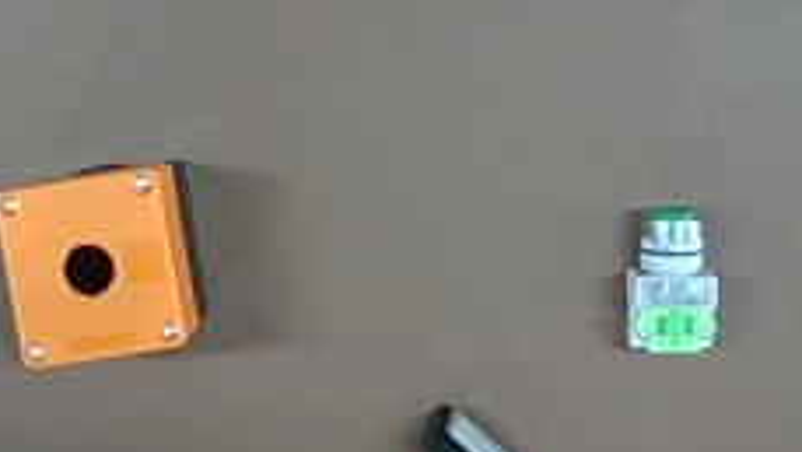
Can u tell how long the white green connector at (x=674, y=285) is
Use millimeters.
64 mm

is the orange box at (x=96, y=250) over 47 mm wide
Yes

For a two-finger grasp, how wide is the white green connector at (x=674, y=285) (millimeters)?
39 mm

